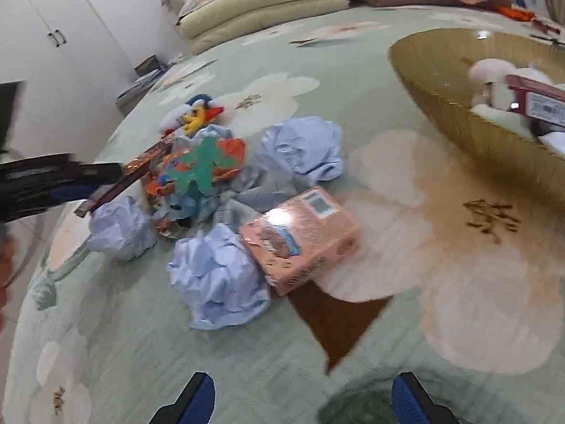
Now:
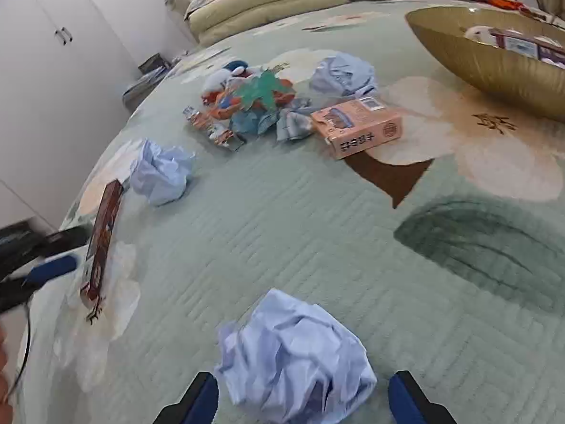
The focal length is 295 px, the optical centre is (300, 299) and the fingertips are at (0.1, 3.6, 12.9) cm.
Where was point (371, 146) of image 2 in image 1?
[319, 272]
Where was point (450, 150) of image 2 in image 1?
[418, 281]
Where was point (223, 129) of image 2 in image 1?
[165, 211]
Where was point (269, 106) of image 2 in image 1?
[206, 191]
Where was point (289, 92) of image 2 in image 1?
[233, 168]
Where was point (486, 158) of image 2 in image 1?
[464, 296]
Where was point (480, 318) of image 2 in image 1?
out of view
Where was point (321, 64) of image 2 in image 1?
[266, 134]
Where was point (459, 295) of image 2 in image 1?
out of view
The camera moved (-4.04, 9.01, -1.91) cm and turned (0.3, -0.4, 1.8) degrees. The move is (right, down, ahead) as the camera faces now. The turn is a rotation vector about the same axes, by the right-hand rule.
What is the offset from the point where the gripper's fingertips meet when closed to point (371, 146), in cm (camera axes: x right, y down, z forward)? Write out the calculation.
Match in image 1: (319, 272)
Lens distortion: too large to triangulate
Estimated depth ≈ 18.4 cm
Right of the camera ≈ 5.0 cm
Down from the camera ≈ -10.8 cm
Offset = (right, down, depth) - fingertips = (5.0, -10.8, 18.4) - (0.1, 3.6, 12.9) = (4.9, -14.4, 5.5) cm
Would closing now pinch that exact spot? no
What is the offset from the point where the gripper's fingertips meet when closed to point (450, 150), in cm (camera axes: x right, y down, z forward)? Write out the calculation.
Match in image 1: (418, 281)
Lens distortion: too large to triangulate
Estimated depth ≈ 16.3 cm
Right of the camera ≈ 10.3 cm
Down from the camera ≈ -10.1 cm
Offset = (right, down, depth) - fingertips = (10.3, -10.1, 16.3) - (0.1, 3.6, 12.9) = (10.2, -13.7, 3.4) cm
Would closing now pinch that exact spot? no
